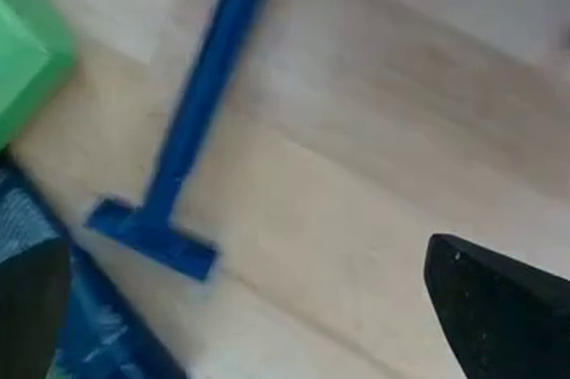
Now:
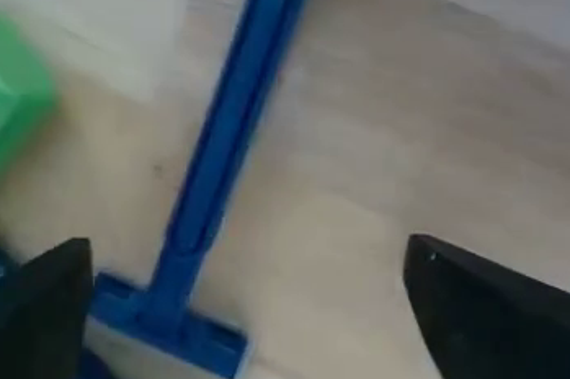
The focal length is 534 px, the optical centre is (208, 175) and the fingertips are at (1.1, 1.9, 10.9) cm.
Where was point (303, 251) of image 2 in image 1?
[263, 183]
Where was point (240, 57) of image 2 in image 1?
[216, 28]
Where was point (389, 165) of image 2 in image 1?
[333, 118]
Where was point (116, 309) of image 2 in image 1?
[116, 226]
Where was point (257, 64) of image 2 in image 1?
[228, 33]
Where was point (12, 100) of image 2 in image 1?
[45, 55]
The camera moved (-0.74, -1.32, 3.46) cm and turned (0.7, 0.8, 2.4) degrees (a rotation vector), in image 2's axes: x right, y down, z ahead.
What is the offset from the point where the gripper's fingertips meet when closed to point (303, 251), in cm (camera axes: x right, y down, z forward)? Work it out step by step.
Match in image 1: (263, 183)
Lens distortion: small
Without the rotation = (263, 183) rotated by (-0.7, -0.8, -2.4) degrees = (256, 187)
Parallax in y = 187 - 251 = -64 px
Pixels from centre = 187 - 175 = 12 px
Depth = (focal length × move down - pixels from centre × move ahead) / parallax = (534 × (-1.32) - 12 × 3.46) / (-64) = (-704.88 - 41.52) / (-64) = -746.4 / (-64) = 11.7 cm
Right of the camera = (x - centre x) × depth / focal length = (303 - 208) × 11.7 / 534 = 2.1 cm
Down from the camera = (y - centre y) × depth / focal length = (251 - 175) × 11.7 / 534 = 1.7 cm
Offset = (right, down, depth) - fingertips = (2.1, 1.7, 11.7) - (1.1, 1.9, 10.9) = (1.0, -0.2, 0.8) cm
Between the fingers? maybe
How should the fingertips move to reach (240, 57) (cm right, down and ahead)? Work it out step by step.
Match in image 1: (216, 28)
Lens distortion: small
Without the rotation = (216, 28) rotated by (-0.7, -0.8, -2.4) degrees = (203, 35)
Parallax in x = 203 - 240 = -37 px
Pixels from centre = 203 - 208 = -5 px
Depth = (focal length × move right - pixels from centre × move ahead) / parallax = (534 × (-0.74) - (-5) × 3.46) / (-37) = (-395.16 - (-17.3)) / (-37) = -377.86 / (-37) = 10.2 cm
Right of the camera = (x - centre x) × depth / focal length = (240 - 208) × 10.2 / 534 = 0.6 cm
Down from the camera = (y - centre y) × depth / focal length = (57 - 175) × 10.2 / 534 = -2.3 cm
Offset = (right, down, depth) - fingertips = (0.6, -2.3, 10.2) - (1.1, 1.9, 10.9) = (-0.5, -4.2, -0.7) cm
Between the fingers? no
